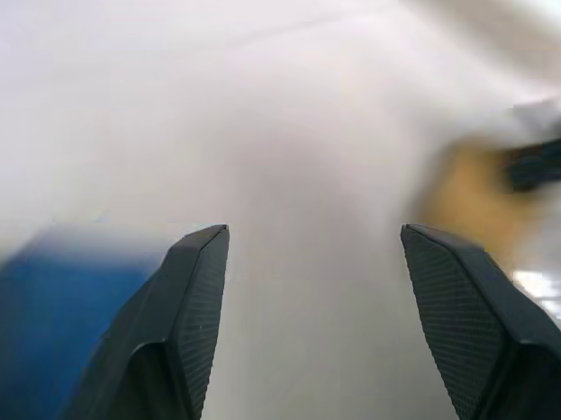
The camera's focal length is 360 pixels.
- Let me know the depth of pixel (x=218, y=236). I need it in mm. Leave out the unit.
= 89
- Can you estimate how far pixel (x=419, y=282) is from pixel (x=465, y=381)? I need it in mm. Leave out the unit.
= 28
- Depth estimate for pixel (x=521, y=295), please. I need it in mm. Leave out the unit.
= 63
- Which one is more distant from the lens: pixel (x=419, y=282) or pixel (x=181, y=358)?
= pixel (x=419, y=282)
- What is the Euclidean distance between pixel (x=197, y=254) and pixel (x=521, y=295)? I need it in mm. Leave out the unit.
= 62
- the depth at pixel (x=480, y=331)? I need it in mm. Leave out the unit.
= 62
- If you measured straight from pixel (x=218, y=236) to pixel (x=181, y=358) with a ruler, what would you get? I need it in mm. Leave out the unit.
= 35
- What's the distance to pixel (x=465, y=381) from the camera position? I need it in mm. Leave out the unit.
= 67
